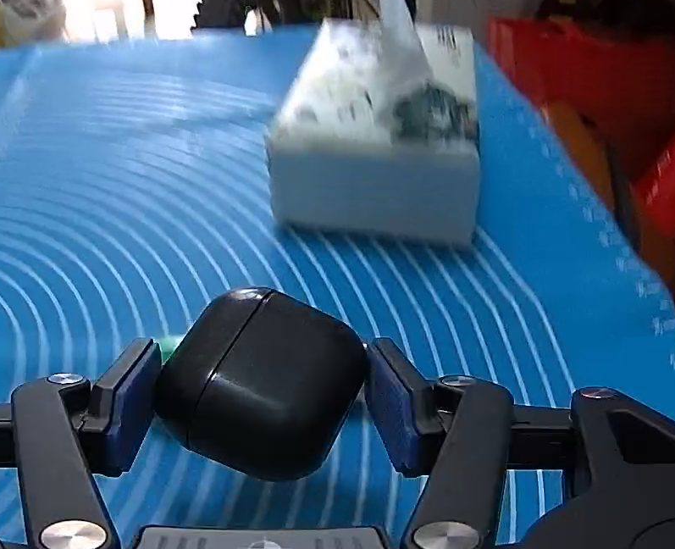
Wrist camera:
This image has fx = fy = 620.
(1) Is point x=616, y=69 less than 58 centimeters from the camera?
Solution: no
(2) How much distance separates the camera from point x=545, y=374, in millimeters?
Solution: 229 millimeters
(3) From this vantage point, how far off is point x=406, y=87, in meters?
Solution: 0.249 meters
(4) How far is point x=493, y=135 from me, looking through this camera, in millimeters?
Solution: 358 millimeters
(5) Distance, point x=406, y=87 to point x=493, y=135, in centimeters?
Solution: 12.5 centimeters
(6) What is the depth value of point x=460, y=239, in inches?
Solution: 10.8 inches
